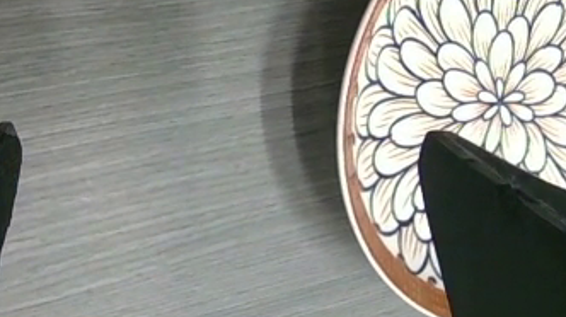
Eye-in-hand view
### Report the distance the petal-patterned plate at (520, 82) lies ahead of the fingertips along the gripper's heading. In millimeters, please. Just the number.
119

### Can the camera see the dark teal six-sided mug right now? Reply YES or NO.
NO.

